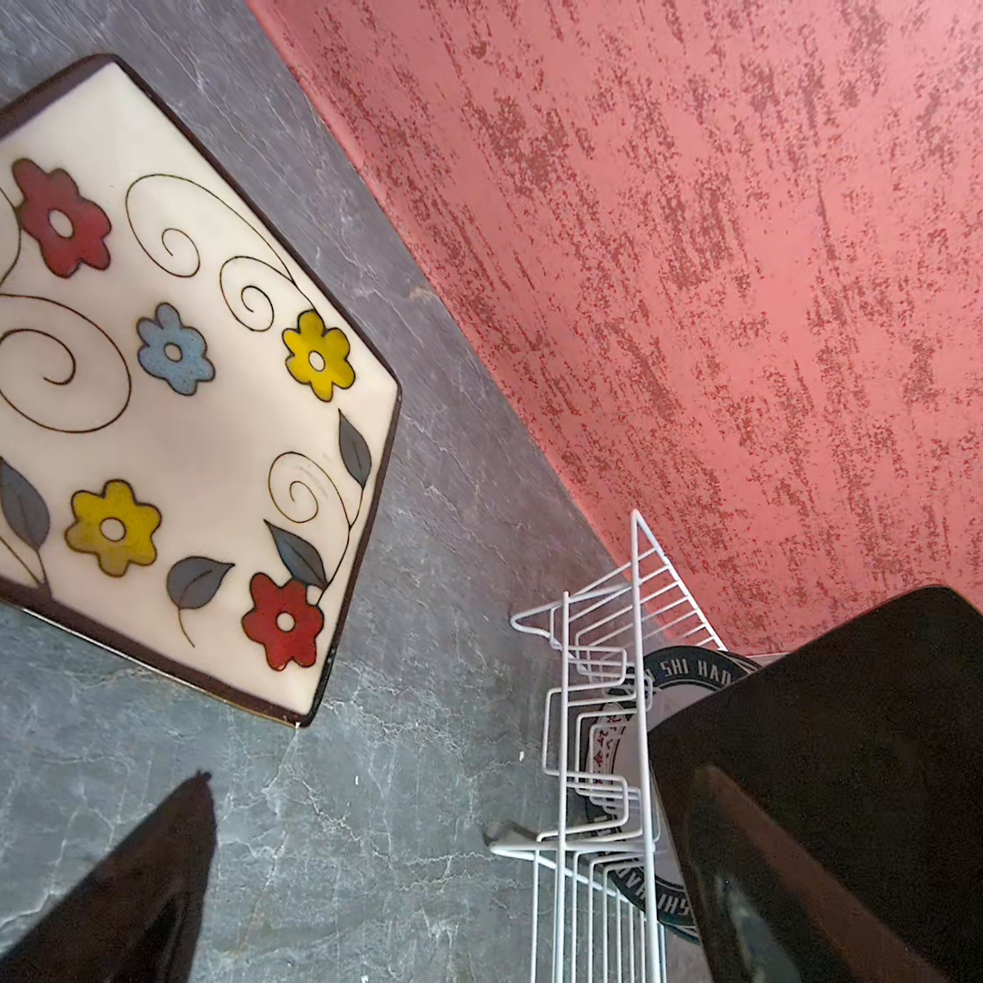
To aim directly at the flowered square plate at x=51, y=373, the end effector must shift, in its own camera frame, up.
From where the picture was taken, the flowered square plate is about 203mm away.
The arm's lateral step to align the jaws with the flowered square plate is 144mm left.
